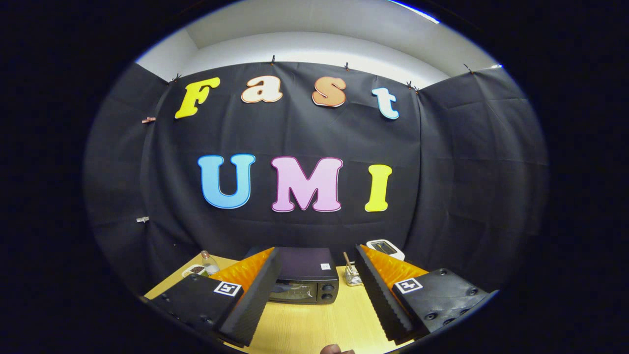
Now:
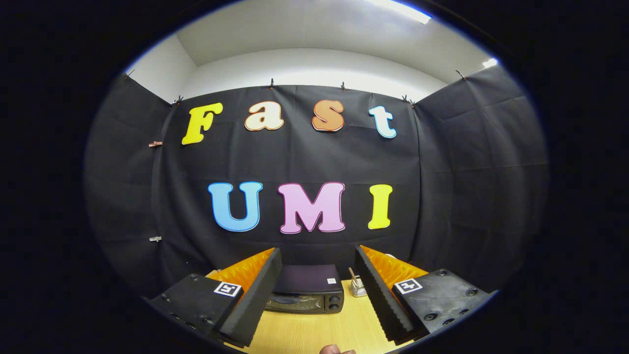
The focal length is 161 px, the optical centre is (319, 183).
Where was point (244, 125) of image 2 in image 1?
[241, 98]
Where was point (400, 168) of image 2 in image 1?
[401, 150]
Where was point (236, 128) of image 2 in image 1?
[232, 100]
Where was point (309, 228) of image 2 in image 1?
[303, 206]
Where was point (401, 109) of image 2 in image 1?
[405, 94]
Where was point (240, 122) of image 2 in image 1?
[236, 94]
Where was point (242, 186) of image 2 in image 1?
[233, 158]
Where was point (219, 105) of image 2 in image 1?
[216, 79]
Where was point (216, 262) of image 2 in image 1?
[203, 242]
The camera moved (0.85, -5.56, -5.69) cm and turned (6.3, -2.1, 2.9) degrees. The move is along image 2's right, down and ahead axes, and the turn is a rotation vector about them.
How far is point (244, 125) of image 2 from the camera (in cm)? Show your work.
Match in image 1: (241, 98)
Lens distortion: too large to triangulate
Depth by eye ~ 93.4 cm
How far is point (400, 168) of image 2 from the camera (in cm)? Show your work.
Match in image 1: (401, 150)
Lens distortion: too large to triangulate
Depth by eye ~ 107.1 cm
